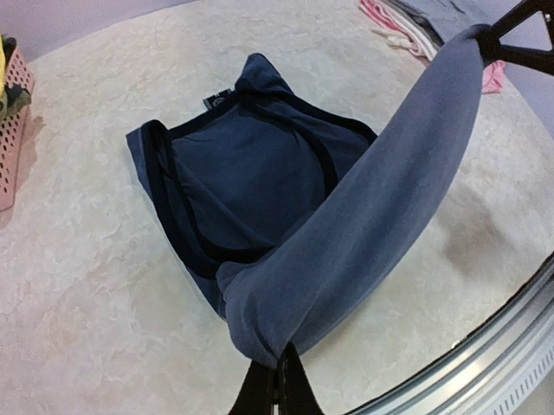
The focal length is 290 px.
From the camera's viewpoint, is the spot at [275, 37] closer in than the spot at [183, 395]? No
which is deeper the spot at [65, 163] or the spot at [62, 391]
Reply in plain English. Between the spot at [65, 163] and the spot at [62, 391], the greater distance from the camera belongs to the spot at [65, 163].
Guess how far the spot at [251, 188] is from the lens. Use centimeters. A rough figure will do. Reply in plain English. The estimated depth of the spot at [251, 188] from the camera is 32 cm.
What's the distance to the spot at [314, 75] from the camera position, in centimeters? A rough figure will do. Reply in plain English. From where the picture was taken, the spot at [314, 75] is about 40 cm away.
So how far is the spot at [314, 75] from the spot at [65, 163], in centimeters? A rough figure will do. Reply in plain English. Taking depth into account, the spot at [314, 75] and the spot at [65, 163] are 37 cm apart.
What distance is the spot at [255, 105] from the camera at, in centimeters? A rough figure will do. Reply in plain English. As far as I can tell, the spot at [255, 105] is 36 cm from the camera.
